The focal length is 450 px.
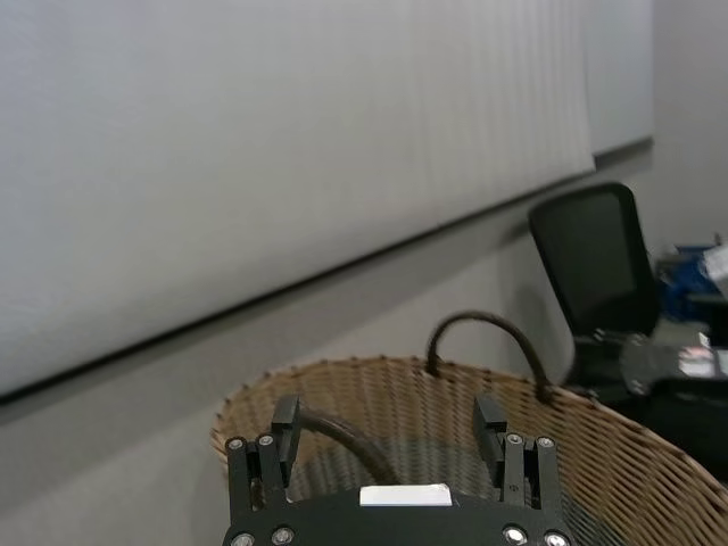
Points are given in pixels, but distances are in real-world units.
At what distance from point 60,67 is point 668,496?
69.4cm

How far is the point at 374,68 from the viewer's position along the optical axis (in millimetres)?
784

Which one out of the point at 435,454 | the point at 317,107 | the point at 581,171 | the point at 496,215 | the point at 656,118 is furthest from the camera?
the point at 656,118

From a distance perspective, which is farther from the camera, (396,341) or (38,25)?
(396,341)

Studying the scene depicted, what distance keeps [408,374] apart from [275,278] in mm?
249

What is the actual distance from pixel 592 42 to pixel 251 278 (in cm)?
153.4

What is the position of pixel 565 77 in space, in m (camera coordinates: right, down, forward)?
(0.659, -0.636, 1.410)

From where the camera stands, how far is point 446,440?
0.545 meters

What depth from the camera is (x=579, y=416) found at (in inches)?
17.22

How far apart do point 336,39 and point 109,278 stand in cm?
50.2

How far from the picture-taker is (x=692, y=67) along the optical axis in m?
1.884

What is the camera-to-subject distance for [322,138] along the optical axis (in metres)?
0.715

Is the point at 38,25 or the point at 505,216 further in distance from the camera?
the point at 505,216

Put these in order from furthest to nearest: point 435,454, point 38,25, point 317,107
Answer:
1. point 317,107
2. point 435,454
3. point 38,25

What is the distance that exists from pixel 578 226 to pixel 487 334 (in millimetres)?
409

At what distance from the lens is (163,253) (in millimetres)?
545

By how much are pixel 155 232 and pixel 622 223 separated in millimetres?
1321

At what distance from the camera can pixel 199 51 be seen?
0.558 meters

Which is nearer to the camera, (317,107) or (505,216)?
(317,107)

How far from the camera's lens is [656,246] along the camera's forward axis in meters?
2.233

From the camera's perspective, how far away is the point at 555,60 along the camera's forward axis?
134.2cm

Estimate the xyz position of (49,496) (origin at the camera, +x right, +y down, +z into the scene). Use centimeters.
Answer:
(-33.8, 23.9, 48.3)

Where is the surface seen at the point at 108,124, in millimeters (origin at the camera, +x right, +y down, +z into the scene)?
(-278, -170, 491)
